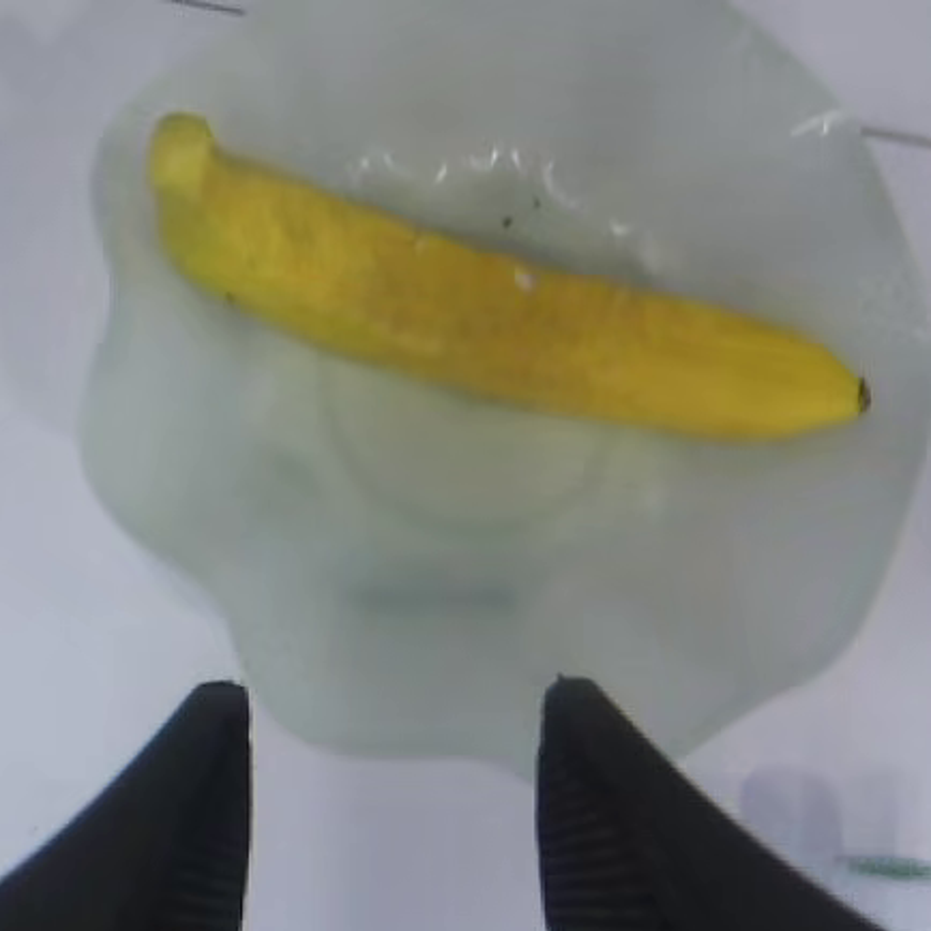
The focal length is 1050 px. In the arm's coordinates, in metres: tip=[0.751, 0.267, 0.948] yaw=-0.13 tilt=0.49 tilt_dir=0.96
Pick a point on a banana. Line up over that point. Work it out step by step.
Banana: pixel (380, 290)
Going straight down, the gripper lands at: (238, 636)
Error right in the picture ≈ 0.034 m
Error up in the picture ≈ 0.092 m
Picture right, in the arm's axes = (cos(yaw), sin(yaw)) = (cos(-0.13), sin(-0.13)) = (0.992, -0.130)
Picture up, in the arm's axes = (-sin(yaw), cos(yaw)) = (0.130, 0.992)
Move = error right * picture right + error up * picture up = 0.034 * (0.992, -0.130) + 0.092 * (0.130, 0.992) = (0.046, 0.087) m
New position = tip + move = (0.751, 0.267) + (0.046, 0.087) = (0.797, 0.354) m
Distance to move = sqrt(0.046^2 + 0.087^2) = 0.098 m
Already lined up (within 0.02 m)? 0.098 >= 0.02, so no
